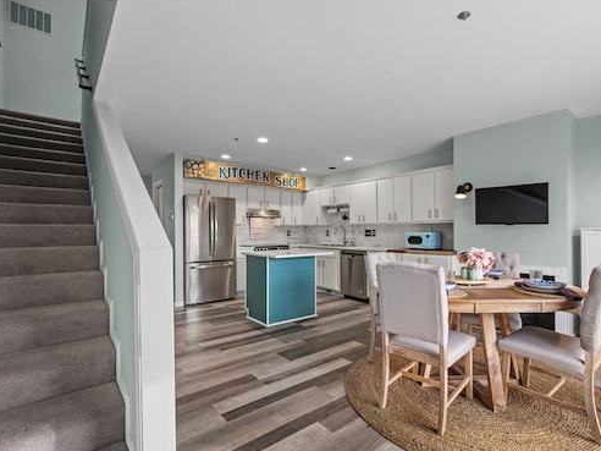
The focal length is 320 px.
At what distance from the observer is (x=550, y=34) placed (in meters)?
2.06

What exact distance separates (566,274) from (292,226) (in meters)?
5.34

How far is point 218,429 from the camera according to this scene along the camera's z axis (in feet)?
6.79

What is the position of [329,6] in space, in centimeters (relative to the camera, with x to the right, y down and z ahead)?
(18, -128, 191)

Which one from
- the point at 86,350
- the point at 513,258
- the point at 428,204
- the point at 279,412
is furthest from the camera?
the point at 428,204

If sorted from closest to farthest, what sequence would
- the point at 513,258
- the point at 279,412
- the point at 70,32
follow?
the point at 279,412 → the point at 513,258 → the point at 70,32

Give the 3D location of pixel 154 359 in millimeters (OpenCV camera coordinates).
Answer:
(-577, 539, 1330)

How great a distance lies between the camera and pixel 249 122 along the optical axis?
3.97 metres

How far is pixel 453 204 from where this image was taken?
449 cm

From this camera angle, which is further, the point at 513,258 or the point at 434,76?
the point at 513,258

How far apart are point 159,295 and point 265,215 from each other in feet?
17.9

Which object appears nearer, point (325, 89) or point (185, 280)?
point (325, 89)

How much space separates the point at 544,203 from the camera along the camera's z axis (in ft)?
11.1

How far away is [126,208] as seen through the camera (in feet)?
5.03

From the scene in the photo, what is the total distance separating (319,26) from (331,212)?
5093 millimetres

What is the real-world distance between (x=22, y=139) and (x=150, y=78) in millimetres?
1981

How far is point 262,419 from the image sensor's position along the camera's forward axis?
2153 mm

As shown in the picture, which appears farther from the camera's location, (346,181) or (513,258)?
(346,181)

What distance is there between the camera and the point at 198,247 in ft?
18.5

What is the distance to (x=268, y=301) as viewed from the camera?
13.7ft

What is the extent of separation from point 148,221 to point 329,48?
1757mm

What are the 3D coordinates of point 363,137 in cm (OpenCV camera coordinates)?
(90, -123, 448)

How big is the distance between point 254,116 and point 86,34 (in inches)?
88.3
